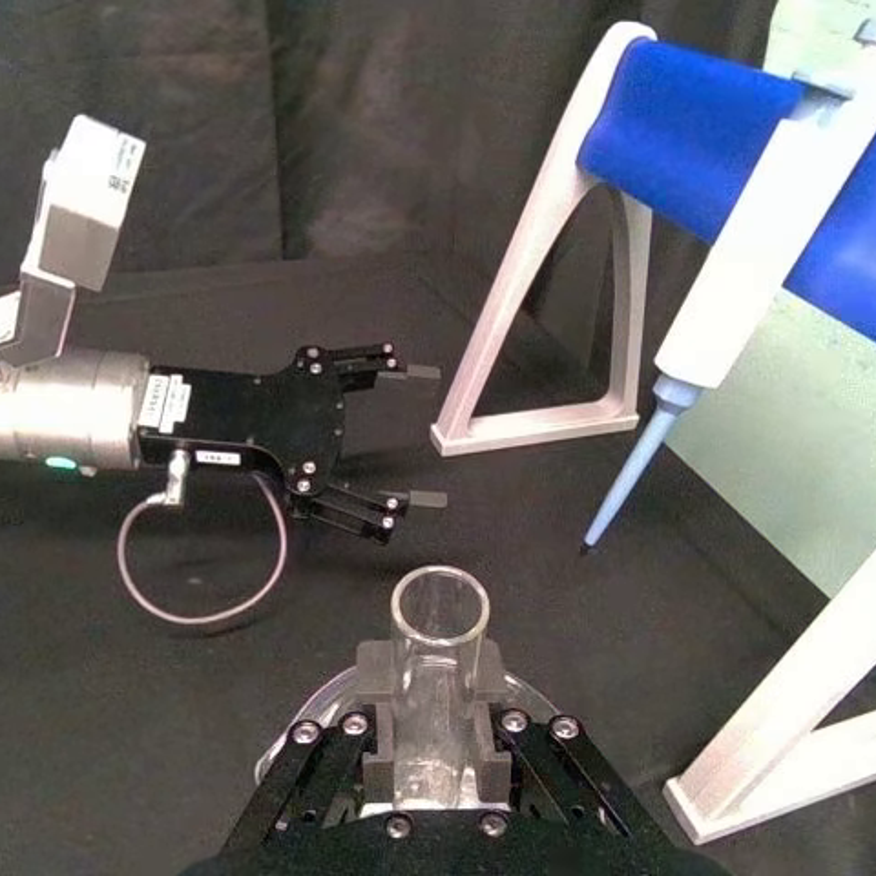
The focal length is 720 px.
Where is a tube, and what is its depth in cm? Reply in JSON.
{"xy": [420, 707], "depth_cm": 15.0}
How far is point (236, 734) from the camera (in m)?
0.337
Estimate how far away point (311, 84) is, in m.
0.664
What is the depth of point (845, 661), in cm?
25.2
